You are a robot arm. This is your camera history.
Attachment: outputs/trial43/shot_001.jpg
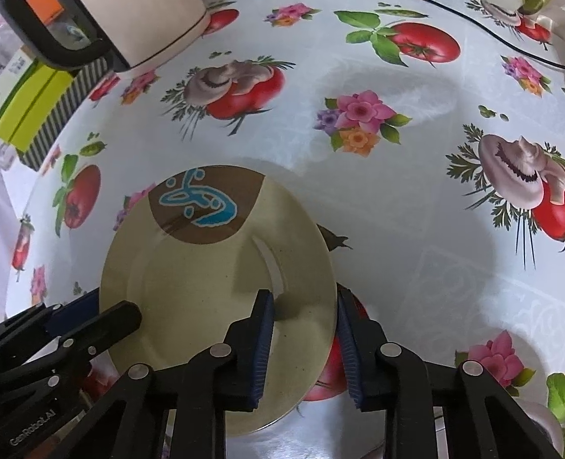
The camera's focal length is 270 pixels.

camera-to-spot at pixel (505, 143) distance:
13.0 cm.
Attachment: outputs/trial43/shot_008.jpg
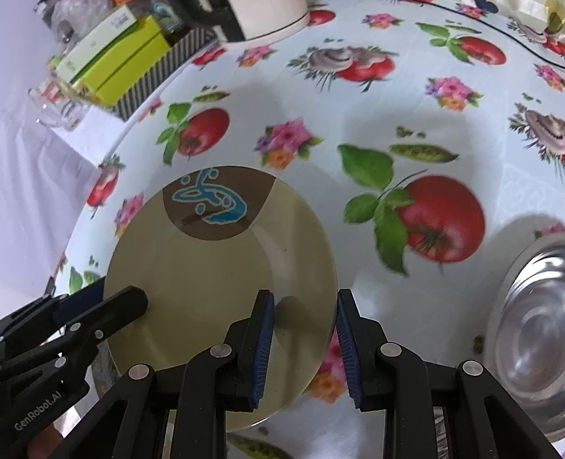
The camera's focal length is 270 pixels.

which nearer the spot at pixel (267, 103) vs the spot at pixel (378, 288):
The spot at pixel (378, 288).
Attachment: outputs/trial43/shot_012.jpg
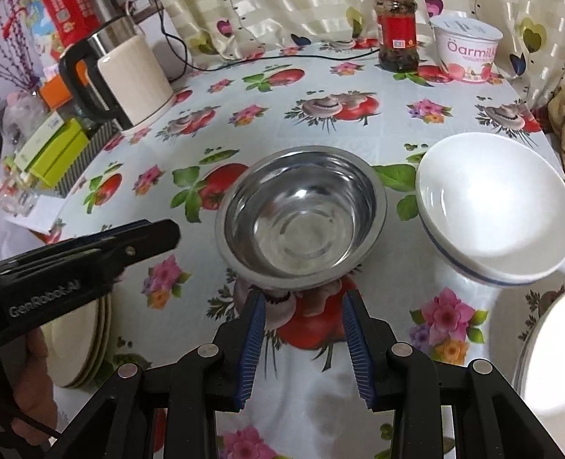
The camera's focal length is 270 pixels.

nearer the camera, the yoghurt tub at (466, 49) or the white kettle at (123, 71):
The yoghurt tub.
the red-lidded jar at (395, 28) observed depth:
27.9 cm.
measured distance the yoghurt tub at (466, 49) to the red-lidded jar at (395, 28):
10.3 cm.
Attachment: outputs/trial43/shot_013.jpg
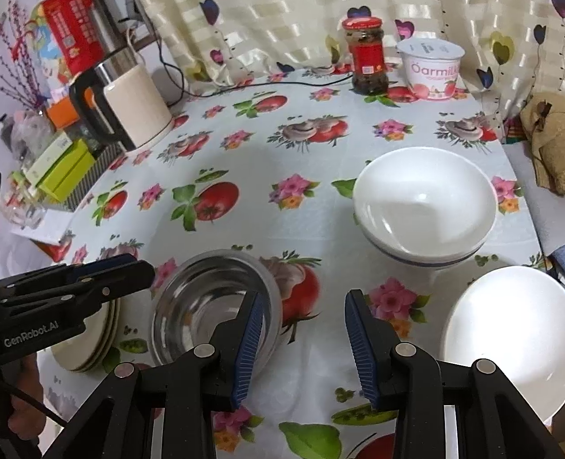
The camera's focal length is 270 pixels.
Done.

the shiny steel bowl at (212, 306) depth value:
25.5 cm.
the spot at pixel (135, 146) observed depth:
52.0 cm.
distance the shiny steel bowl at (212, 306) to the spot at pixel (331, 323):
11.6 cm.
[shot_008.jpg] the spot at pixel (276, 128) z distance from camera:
23.8 cm.
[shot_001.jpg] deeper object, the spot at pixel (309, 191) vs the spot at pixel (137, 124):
The spot at pixel (137, 124).
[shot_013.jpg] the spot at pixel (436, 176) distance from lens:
20.0 cm.
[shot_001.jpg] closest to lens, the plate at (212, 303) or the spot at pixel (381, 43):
The plate at (212, 303).
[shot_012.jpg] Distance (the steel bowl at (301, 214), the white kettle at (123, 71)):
43.3 cm.
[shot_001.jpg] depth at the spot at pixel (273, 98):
18.3 cm.
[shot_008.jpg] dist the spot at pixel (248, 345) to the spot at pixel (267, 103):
24.0 cm.
